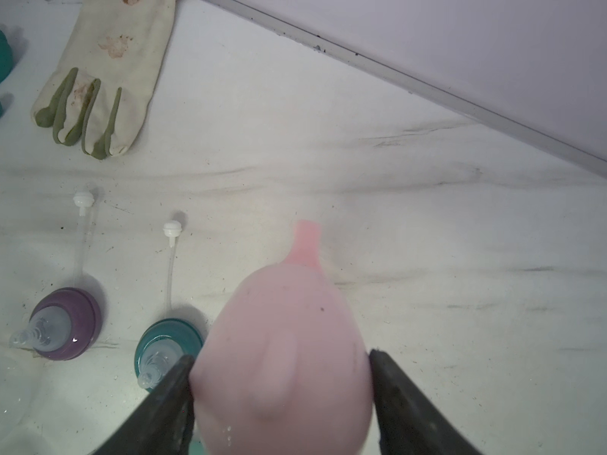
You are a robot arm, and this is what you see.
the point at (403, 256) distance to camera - 27.6 cm
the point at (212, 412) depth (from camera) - 7.6 cm
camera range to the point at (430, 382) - 25.8 cm
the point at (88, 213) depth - 27.6 cm
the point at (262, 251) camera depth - 27.4 cm
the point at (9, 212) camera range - 27.4 cm
